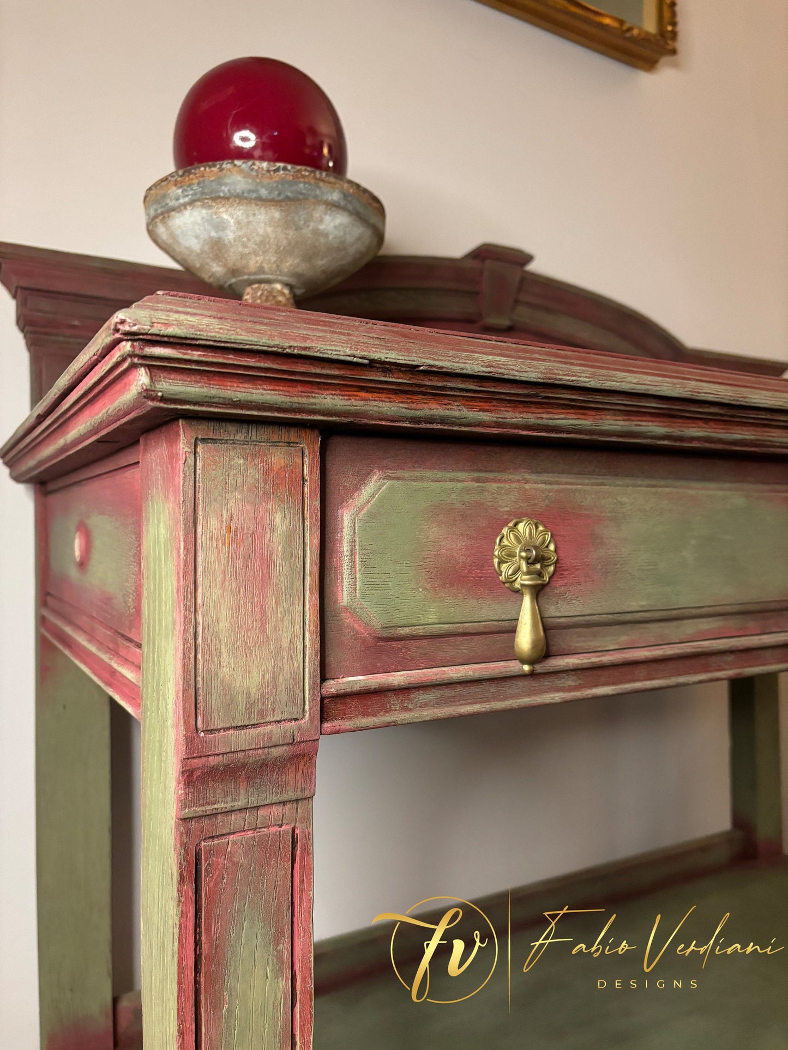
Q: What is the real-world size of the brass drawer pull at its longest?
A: 2.8 inches
